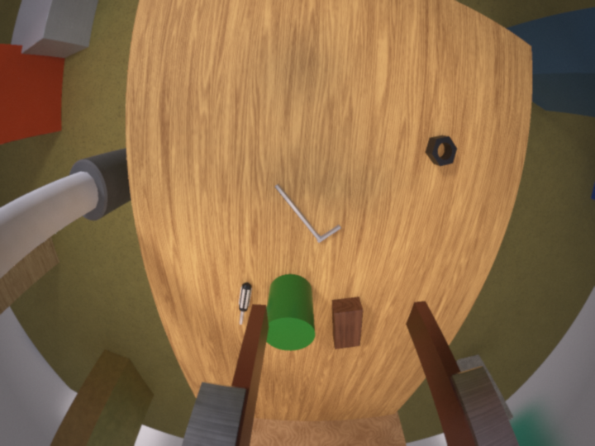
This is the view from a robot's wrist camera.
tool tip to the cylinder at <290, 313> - 133mm
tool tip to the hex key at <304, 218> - 164mm
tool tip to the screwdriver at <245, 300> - 220mm
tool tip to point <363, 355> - 337mm
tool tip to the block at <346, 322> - 208mm
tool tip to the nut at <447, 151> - 234mm
